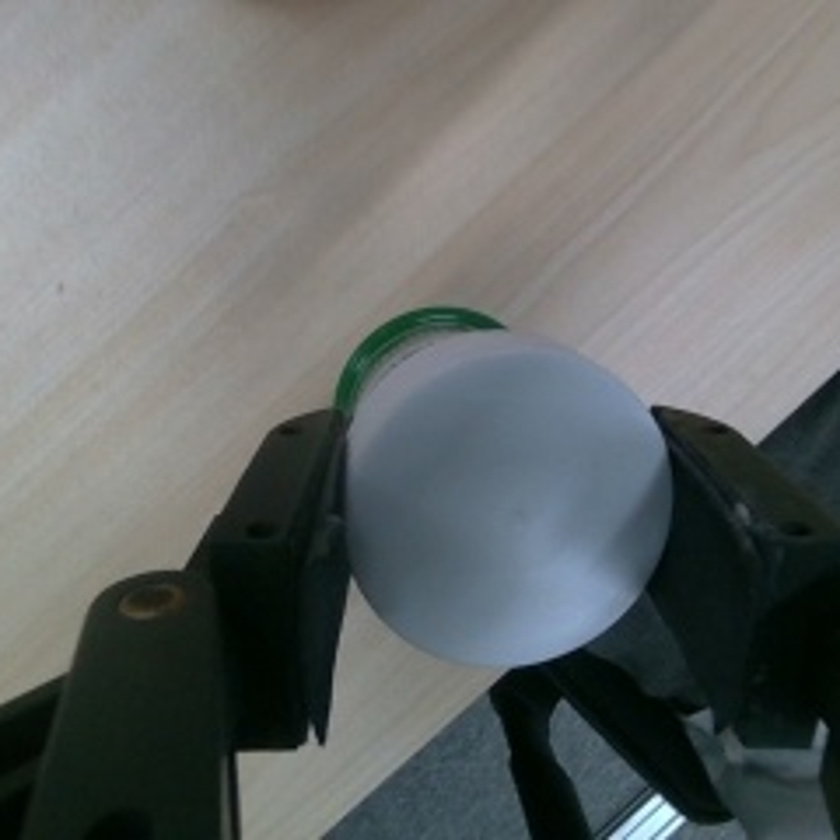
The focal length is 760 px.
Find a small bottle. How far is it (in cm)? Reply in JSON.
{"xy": [509, 467], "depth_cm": 8.1}
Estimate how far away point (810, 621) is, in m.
0.07
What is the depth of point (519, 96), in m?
0.18
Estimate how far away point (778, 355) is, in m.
0.22
